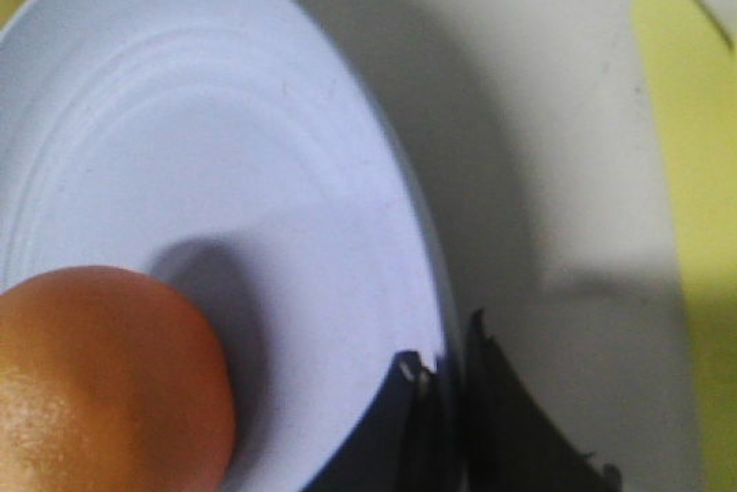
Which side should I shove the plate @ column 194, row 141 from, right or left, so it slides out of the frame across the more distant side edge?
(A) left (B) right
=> A
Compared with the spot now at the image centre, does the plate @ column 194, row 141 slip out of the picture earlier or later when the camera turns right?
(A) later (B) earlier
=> B
